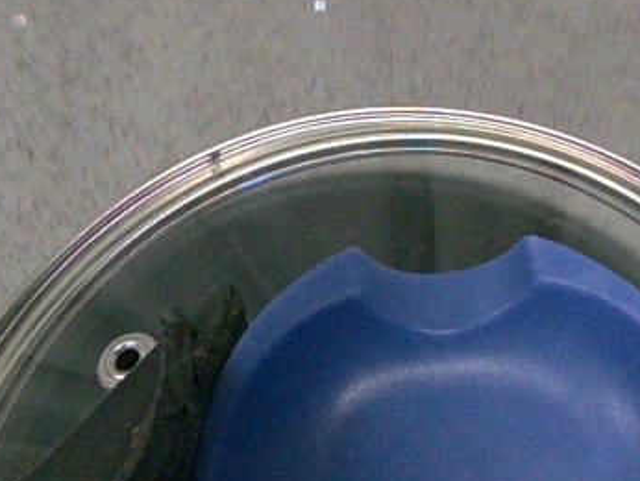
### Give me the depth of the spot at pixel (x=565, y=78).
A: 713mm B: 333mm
B

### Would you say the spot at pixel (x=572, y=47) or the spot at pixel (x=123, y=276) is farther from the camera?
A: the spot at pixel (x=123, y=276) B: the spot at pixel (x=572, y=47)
B

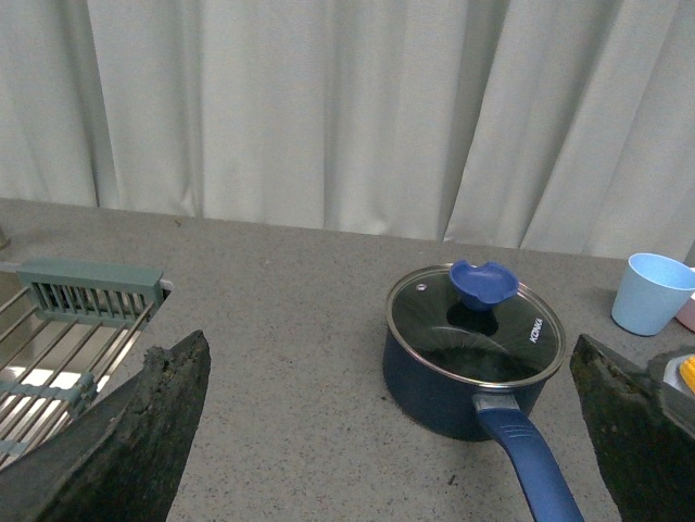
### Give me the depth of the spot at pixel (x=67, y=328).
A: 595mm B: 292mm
A

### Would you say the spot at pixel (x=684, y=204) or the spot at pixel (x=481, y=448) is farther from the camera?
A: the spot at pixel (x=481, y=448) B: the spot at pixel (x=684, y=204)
B

